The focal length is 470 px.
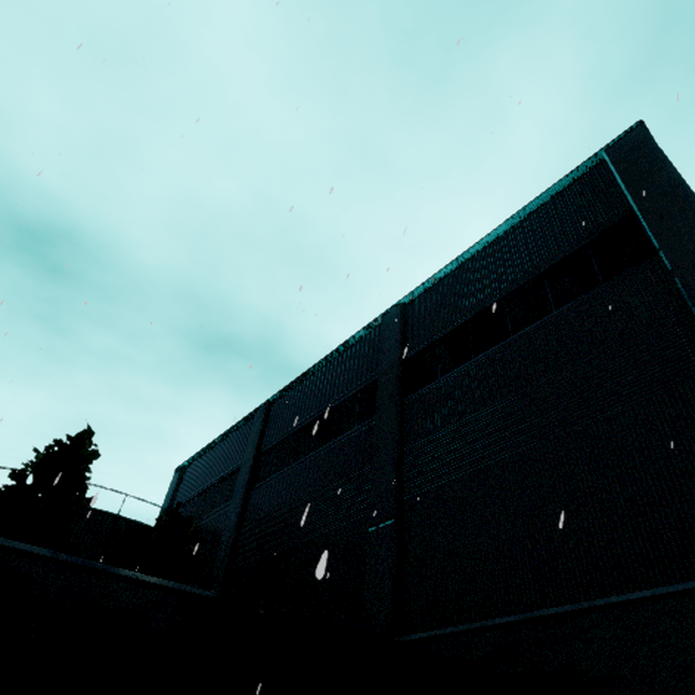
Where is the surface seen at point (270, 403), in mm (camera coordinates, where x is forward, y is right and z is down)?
(20456, -3238, 2433)

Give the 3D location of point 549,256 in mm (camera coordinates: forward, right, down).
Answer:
(11347, 4983, -2243)

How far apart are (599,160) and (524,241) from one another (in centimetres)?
261

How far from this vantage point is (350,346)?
57.2 ft

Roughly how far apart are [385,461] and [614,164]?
9064 millimetres

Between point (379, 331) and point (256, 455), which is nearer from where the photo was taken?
point (379, 331)

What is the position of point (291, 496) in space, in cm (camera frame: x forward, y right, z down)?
(1519, -178, 481)

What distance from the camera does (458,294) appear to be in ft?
44.7

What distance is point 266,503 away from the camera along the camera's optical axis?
53.4 ft

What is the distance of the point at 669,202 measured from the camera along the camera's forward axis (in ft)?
29.6

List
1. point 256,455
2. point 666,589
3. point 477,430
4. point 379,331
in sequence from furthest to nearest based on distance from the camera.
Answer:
1. point 256,455
2. point 379,331
3. point 477,430
4. point 666,589

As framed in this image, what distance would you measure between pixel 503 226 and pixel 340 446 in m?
8.08

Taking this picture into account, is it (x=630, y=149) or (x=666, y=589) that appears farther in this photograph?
(x=630, y=149)

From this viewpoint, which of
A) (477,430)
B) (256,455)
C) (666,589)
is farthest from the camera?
(256,455)

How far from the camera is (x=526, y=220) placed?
12877 mm

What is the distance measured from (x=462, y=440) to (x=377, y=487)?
2.63 metres

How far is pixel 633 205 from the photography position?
976 cm

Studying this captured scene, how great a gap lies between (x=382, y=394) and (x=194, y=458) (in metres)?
14.7

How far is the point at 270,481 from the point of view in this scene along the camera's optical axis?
55.3 ft

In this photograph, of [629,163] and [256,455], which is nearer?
[629,163]

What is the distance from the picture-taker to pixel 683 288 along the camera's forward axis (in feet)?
25.6

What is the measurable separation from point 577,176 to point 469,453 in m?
7.78

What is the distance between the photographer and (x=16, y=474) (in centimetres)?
1603
